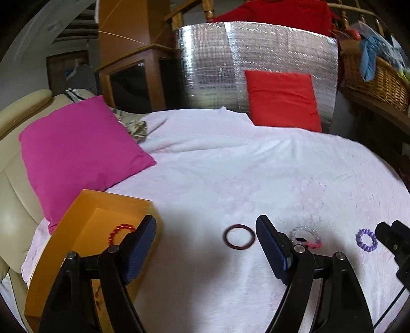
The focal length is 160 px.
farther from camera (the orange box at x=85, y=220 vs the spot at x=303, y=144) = the spot at x=303, y=144
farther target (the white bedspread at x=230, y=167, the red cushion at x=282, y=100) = the red cushion
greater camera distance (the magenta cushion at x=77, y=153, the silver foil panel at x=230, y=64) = the silver foil panel
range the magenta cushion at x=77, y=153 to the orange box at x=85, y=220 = 17.9 cm
